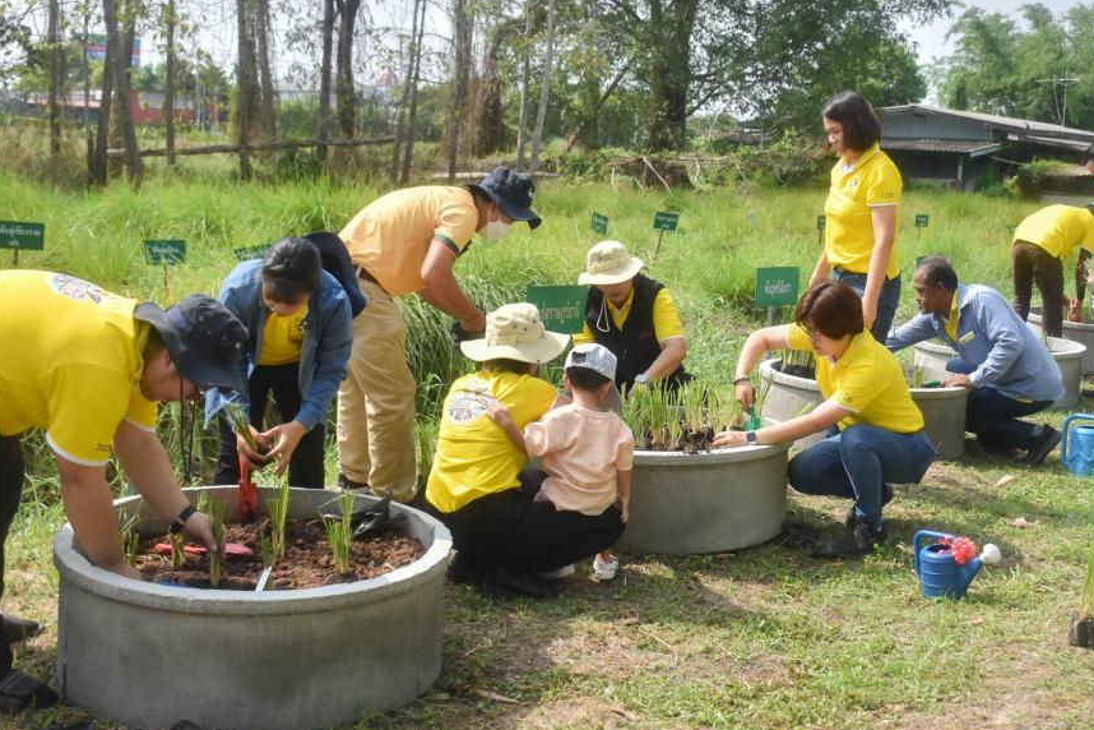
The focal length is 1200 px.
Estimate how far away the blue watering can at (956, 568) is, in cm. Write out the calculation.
Edge pixels: (913, 558), (1001, 558)
True size ≈ 32.0 cm
Size in the image = 1001 − 913 = 88 px
Depth = focal length × true size ÷ size in the image = 1200 × 32.0 ÷ 88 = 436.4 cm
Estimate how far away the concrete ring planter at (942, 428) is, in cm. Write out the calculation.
Edge pixels: (939, 386), (939, 461)
True size ≈ 39.2 cm
Size in the image = 461 − 386 = 75 px
Depth = focal length × true size ÷ size in the image = 1200 × 39.2 ÷ 75 = 627.2 cm
